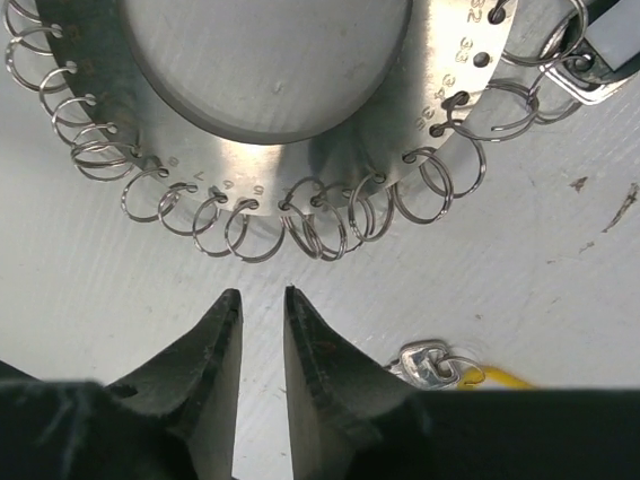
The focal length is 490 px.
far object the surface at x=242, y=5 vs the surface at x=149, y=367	The surface at x=242, y=5.
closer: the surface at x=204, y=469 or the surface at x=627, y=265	The surface at x=204, y=469.
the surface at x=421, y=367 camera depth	0.207 meters.
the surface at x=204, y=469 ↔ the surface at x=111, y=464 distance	0.035 meters.
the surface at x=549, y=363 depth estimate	0.200 meters.
